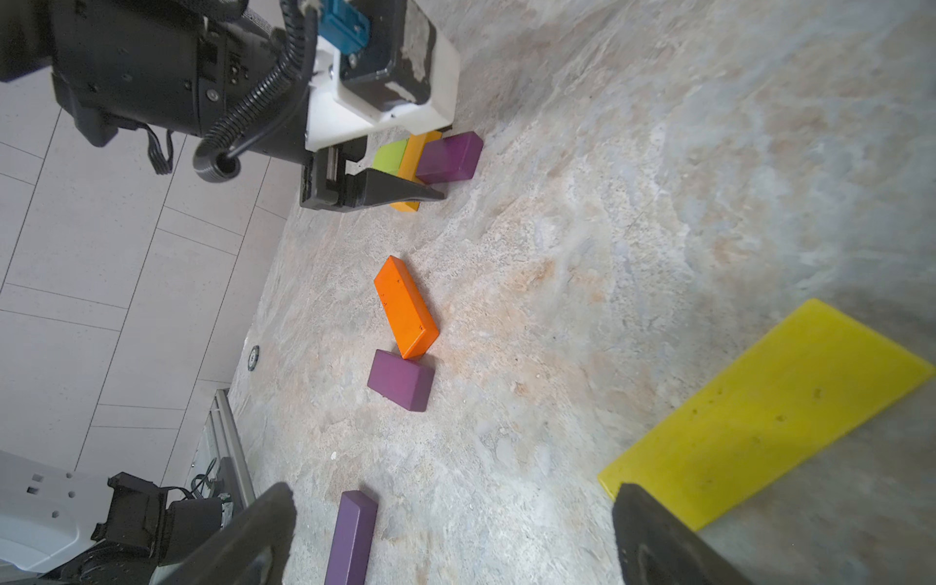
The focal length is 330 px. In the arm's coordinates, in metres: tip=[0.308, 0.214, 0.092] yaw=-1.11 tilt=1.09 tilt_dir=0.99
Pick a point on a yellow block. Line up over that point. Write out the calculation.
Yellow block: at (824, 372)
Going straight down, the gripper lands at: (579, 485)
Offset right in the image: about 0.087 m
Offset up in the image: about 0.032 m
Image right, in the arm's axes = (cos(yaw), sin(yaw)) = (cos(-1.11), sin(-1.11)) = (0.445, -0.896)
Image up, in the arm's axes = (-sin(yaw), cos(yaw)) = (0.896, 0.445)
Move = offset right * image right + offset up * image up = 0.087 * (0.445, -0.896) + 0.032 * (0.896, 0.445) = (0.067, -0.064) m
Target = tip + move = (0.308, 0.214) + (0.067, -0.064) = (0.375, 0.150) m
Distance to move = sqrt(0.067^2 + (-0.064)^2) = 0.093 m
Lined up to begin with (within 0.02 m)? 0.093 >= 0.02, so no
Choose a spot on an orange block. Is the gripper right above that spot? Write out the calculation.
Orange block: at (414, 327)
Going straight down, the gripper lands at: (579, 485)
Offset right in the image: about -0.102 m
Offset up in the image: about 0.092 m
Image right, in the arm's axes = (cos(yaw), sin(yaw)) = (cos(-1.11), sin(-1.11)) = (0.445, -0.896)
Image up, in the arm's axes = (-sin(yaw), cos(yaw)) = (0.896, 0.445)
Move = offset right * image right + offset up * image up = -0.102 * (0.445, -0.896) + 0.092 * (0.896, 0.445) = (0.037, 0.132) m
Target = tip + move = (0.308, 0.214) + (0.037, 0.132) = (0.345, 0.346) m
Distance to move = sqrt(0.037^2 + 0.132^2) = 0.137 m
Lined up (within 0.02 m)? 0.137 >= 0.02, so no
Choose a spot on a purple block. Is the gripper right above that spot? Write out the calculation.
Purple block: at (401, 379)
Going straight down, the gripper lands at: (579, 485)
Offset right in the image: about -0.116 m
Offset up in the image: about 0.060 m
Image right, in the arm's axes = (cos(yaw), sin(yaw)) = (cos(-1.11), sin(-1.11)) = (0.445, -0.896)
Image up, in the arm's axes = (-sin(yaw), cos(yaw)) = (0.896, 0.445)
Move = offset right * image right + offset up * image up = -0.116 * (0.445, -0.896) + 0.060 * (0.896, 0.445) = (0.002, 0.131) m
Target = tip + move = (0.308, 0.214) + (0.002, 0.131) = (0.310, 0.345) m
Distance to move = sqrt(0.002^2 + 0.131^2) = 0.131 m
Lined up (within 0.02 m)? 0.131 >= 0.02, so no
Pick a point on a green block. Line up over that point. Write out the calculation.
Green block: at (398, 147)
Going straight down, the gripper lands at: (579, 485)
Offset right in the image: about -0.135 m
Offset up in the image: about 0.279 m
Image right, in the arm's axes = (cos(yaw), sin(yaw)) = (cos(-1.11), sin(-1.11)) = (0.445, -0.896)
Image up, in the arm's axes = (-sin(yaw), cos(yaw)) = (0.896, 0.445)
Move = offset right * image right + offset up * image up = -0.135 * (0.445, -0.896) + 0.279 * (0.896, 0.445) = (0.190, 0.245) m
Target = tip + move = (0.308, 0.214) + (0.190, 0.245) = (0.498, 0.459) m
Distance to move = sqrt(0.190^2 + 0.245^2) = 0.310 m
Lined up to begin with (within 0.02 m)? 0.310 >= 0.02, so no
